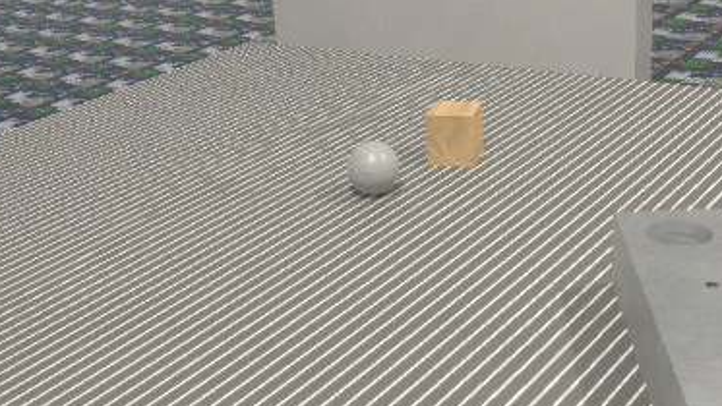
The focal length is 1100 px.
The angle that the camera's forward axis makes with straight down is 68°.
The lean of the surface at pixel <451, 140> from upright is 0°.
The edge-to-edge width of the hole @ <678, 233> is 3 cm.
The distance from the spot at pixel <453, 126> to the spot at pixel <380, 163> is 7 cm.
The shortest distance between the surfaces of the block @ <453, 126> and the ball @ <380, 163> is 4 cm.
